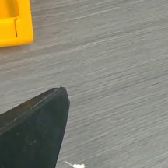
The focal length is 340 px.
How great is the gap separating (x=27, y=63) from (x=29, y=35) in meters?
0.037

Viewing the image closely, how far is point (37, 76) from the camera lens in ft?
1.238

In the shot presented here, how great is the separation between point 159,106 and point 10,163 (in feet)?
0.963

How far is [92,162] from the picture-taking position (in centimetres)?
35.6

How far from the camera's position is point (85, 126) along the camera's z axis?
14.41 inches

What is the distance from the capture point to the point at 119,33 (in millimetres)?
403

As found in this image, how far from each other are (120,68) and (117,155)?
9.8 cm

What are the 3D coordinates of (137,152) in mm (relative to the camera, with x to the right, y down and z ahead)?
(57, 73, 362)

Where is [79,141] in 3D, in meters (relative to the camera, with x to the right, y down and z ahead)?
(-0.002, 0.059, 0.361)

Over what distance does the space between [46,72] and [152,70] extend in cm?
11.8

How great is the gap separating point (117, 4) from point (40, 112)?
31.3 cm

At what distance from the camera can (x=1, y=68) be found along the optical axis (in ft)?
1.235

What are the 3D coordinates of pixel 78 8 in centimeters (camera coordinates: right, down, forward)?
(-0.5, -9.0, 40.8)

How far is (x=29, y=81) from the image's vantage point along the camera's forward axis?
375mm

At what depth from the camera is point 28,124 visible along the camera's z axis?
117mm

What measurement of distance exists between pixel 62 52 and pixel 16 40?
0.053m

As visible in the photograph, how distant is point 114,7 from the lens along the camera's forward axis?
41.3 centimetres

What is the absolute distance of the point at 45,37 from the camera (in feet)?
1.284
